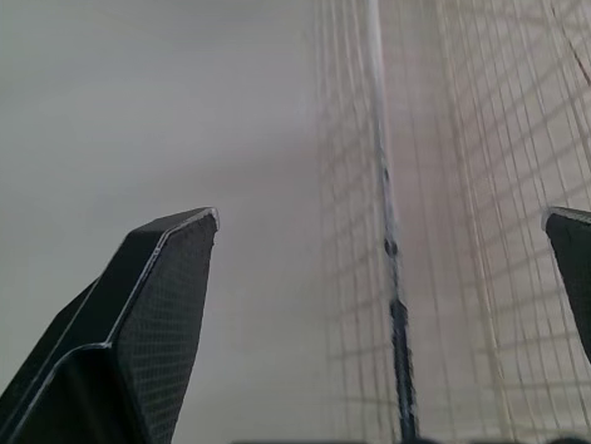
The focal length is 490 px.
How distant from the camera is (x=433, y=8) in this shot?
27.7 cm

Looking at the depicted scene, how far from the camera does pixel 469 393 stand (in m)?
0.209

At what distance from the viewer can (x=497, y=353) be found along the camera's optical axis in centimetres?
21.7

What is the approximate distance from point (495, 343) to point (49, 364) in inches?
7.95

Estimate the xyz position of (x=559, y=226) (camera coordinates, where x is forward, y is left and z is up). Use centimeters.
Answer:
(9.4, -5.3, -0.1)

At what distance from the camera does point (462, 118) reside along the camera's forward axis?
10.06 inches

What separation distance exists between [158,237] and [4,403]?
0.029 meters

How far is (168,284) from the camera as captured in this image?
7.7cm

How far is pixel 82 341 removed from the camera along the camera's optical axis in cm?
6.1

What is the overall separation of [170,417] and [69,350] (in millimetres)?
24

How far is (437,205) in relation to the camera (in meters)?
0.237

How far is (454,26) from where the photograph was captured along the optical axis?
10.85 inches

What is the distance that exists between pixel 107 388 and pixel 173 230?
0.026m

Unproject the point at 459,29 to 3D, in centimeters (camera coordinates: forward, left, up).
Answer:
(27.5, -9.7, 11.4)

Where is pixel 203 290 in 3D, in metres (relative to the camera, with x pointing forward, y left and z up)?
(0.100, 0.018, -0.013)

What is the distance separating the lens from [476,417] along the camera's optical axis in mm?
205
